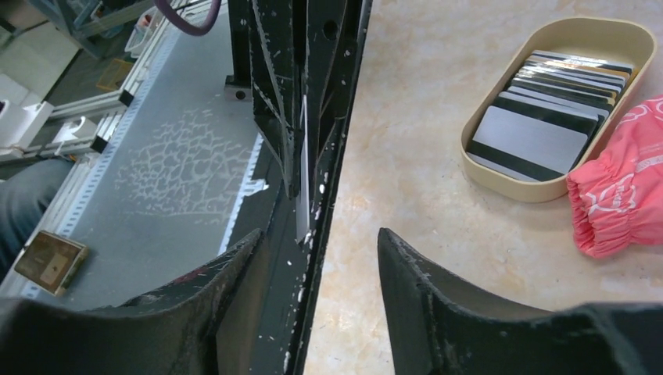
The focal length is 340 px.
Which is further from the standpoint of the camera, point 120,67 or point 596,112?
point 120,67

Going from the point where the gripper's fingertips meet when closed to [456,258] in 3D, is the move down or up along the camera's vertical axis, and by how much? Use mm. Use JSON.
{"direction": "down", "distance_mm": 42}

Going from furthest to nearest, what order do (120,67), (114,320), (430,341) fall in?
(120,67), (430,341), (114,320)

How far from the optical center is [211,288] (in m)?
0.083

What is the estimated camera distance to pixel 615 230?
0.753 ft

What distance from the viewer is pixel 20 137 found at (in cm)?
76.8

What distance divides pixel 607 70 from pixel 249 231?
1.311 feet

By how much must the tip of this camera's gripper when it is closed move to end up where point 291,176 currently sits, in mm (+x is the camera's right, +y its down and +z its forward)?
(-14, -27, 5)

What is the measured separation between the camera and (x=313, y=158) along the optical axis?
156 millimetres

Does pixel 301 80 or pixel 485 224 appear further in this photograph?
pixel 485 224

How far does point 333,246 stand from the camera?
36.4cm

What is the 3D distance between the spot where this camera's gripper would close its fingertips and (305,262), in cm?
22.8

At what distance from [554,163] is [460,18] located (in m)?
0.280

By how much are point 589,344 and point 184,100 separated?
0.697m

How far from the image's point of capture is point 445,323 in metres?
0.067

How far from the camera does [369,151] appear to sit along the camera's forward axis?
40.6 cm

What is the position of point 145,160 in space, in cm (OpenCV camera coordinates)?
(-32.6, -5.1, 58.7)

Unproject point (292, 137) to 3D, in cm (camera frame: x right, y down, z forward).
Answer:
(-1.8, -2.4, 15.4)

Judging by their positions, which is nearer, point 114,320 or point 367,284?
point 114,320

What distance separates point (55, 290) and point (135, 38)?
10.332 ft

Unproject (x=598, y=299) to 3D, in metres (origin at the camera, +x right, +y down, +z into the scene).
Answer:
(0.200, 0.082, 0.251)

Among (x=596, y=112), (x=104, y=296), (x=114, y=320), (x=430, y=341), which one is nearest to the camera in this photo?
(x=114, y=320)

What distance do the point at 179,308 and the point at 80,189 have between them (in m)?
0.722

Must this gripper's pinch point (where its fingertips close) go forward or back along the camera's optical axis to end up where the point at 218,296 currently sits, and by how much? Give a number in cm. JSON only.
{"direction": "back", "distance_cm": 6.6}

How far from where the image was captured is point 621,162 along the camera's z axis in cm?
22.4

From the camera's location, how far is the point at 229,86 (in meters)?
0.208

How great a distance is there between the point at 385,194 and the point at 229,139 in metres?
0.276
